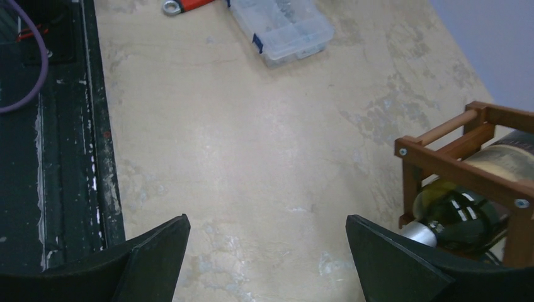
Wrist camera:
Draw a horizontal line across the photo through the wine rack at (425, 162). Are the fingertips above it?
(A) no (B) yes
(A)
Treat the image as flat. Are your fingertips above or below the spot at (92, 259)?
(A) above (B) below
(A)
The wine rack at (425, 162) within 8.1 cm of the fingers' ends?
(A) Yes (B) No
(B)
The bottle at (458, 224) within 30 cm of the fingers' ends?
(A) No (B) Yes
(B)
